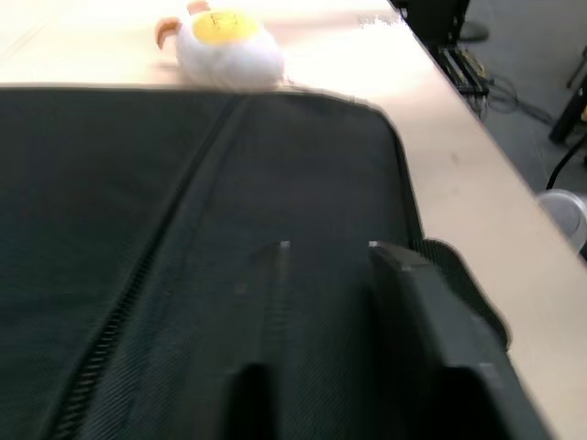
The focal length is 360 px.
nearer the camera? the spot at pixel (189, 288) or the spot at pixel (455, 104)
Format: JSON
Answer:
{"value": "spot at pixel (189, 288)"}
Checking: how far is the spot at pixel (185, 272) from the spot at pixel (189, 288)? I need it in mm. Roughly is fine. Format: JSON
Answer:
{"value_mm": 6}
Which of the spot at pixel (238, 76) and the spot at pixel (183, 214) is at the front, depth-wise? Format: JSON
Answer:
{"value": "spot at pixel (183, 214)"}
